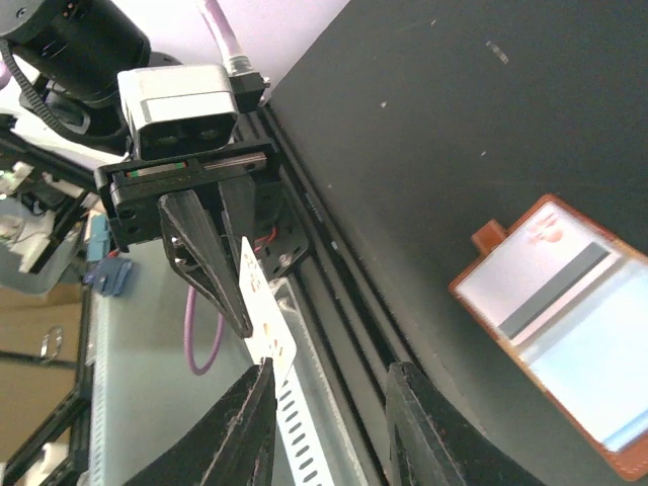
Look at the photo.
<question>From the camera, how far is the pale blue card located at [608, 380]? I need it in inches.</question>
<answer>9in.</answer>
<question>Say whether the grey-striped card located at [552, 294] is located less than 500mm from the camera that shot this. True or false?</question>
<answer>True.</answer>
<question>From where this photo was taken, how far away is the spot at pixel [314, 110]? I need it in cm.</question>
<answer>56cm.</answer>
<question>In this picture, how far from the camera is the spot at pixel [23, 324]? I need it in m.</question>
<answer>2.56m.</answer>
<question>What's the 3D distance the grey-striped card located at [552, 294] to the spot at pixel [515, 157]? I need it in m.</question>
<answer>0.12m.</answer>
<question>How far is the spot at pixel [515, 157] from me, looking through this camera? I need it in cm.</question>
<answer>33cm.</answer>
